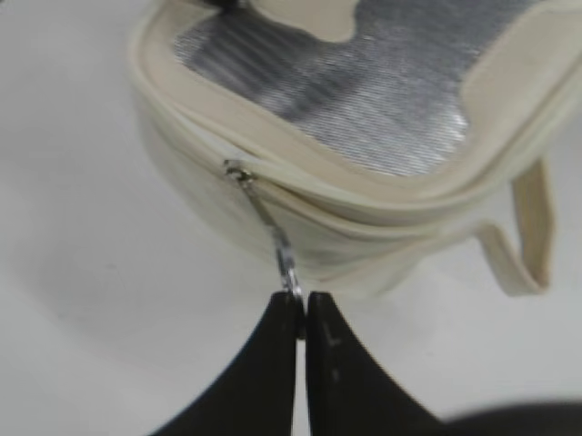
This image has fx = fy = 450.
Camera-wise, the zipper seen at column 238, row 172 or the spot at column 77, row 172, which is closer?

the zipper seen at column 238, row 172

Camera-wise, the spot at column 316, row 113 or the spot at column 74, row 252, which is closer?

the spot at column 316, row 113

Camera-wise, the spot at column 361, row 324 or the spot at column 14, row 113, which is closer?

the spot at column 361, row 324

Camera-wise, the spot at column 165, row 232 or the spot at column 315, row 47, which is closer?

the spot at column 315, row 47

